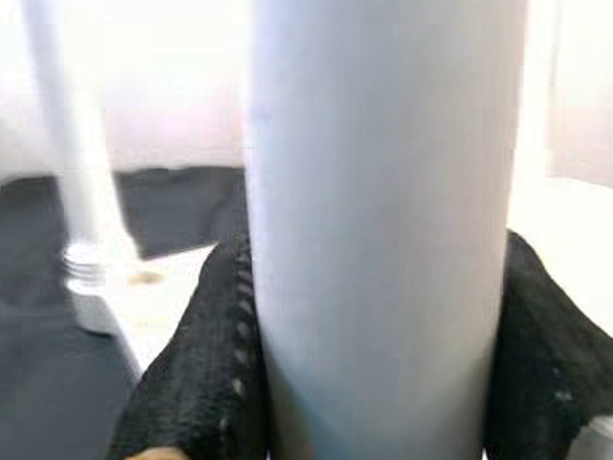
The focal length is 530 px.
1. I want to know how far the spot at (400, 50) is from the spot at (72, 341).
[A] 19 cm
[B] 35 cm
B
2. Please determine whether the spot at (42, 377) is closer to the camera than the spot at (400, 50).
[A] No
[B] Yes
A
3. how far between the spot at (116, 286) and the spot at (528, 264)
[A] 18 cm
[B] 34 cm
B
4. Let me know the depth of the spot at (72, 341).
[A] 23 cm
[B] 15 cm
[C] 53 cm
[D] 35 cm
D
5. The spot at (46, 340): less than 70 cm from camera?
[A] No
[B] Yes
B
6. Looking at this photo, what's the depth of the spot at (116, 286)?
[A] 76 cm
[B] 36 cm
B
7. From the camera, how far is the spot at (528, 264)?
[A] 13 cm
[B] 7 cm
B
